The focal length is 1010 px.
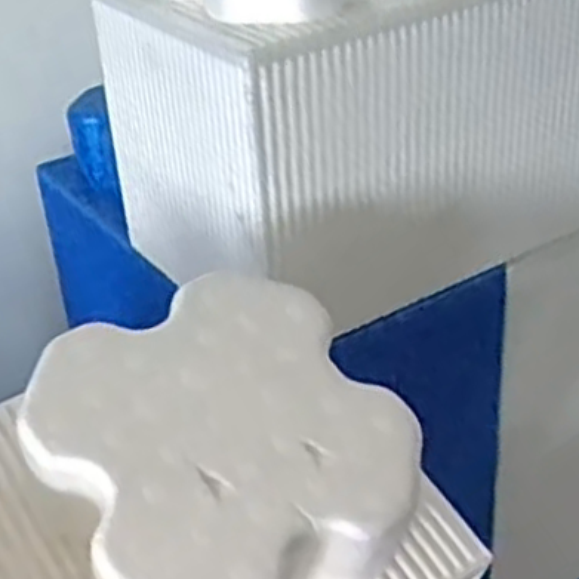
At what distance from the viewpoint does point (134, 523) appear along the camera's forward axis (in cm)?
30.9

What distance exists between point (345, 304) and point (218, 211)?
0.306ft

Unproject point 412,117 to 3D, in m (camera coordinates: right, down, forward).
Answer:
(0.057, -0.080, 0.466)

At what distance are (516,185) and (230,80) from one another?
17.6 cm

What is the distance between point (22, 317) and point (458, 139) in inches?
15.64

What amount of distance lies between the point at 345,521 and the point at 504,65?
0.829ft

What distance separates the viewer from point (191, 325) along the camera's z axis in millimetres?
360

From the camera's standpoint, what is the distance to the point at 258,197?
432 millimetres

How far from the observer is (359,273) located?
508mm

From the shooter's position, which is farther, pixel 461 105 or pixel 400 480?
pixel 461 105

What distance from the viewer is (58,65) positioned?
676 mm

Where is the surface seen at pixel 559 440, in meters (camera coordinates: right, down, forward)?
(0.171, 0.096, 0.636)

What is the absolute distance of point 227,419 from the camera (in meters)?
0.338

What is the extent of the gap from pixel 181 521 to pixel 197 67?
205 millimetres

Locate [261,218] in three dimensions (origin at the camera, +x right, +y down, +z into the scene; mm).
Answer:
(-12, -31, 436)

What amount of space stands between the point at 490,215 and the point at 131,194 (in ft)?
0.628

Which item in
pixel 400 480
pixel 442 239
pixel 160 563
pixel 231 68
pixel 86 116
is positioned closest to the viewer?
pixel 160 563

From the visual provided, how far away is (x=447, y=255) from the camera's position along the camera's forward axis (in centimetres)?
51.7

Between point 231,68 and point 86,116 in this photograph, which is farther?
point 86,116

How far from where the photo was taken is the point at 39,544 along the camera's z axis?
1.154 feet

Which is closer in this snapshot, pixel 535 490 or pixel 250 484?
pixel 250 484

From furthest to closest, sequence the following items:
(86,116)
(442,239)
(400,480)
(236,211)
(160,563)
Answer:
(86,116) > (442,239) > (236,211) > (400,480) > (160,563)

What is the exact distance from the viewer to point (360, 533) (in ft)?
1.052
